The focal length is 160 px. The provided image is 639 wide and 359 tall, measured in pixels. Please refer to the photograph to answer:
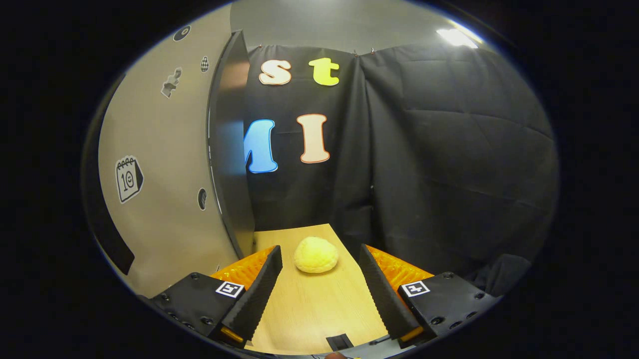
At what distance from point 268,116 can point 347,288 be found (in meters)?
0.87

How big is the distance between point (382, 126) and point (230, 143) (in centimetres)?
73.8

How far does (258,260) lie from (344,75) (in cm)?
109.7

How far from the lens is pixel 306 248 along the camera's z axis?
1.611 ft

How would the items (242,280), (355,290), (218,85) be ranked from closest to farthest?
1. (242,280)
2. (218,85)
3. (355,290)

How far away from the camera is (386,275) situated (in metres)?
0.08

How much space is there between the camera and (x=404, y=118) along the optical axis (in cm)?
67.4

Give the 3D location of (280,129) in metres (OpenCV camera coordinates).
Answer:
(-0.194, -0.299, 0.727)

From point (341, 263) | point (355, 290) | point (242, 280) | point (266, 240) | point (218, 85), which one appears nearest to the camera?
point (242, 280)

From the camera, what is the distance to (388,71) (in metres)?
0.64

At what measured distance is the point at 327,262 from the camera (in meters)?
0.46

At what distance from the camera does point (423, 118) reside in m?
0.59

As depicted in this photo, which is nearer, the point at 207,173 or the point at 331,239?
the point at 207,173

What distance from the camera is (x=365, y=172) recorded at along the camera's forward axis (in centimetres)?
85.0

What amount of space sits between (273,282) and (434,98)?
0.91 m

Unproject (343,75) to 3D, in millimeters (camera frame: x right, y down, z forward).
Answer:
(148, -780, 775)

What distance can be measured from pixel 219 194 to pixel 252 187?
45.6 cm

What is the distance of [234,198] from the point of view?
386 millimetres

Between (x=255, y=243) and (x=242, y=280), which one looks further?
(x=255, y=243)

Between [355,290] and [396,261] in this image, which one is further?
[355,290]

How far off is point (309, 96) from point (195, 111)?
70.4cm

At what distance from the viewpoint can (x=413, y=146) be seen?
2.222ft

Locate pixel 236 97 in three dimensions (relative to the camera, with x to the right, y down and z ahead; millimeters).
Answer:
(-269, -315, 388)
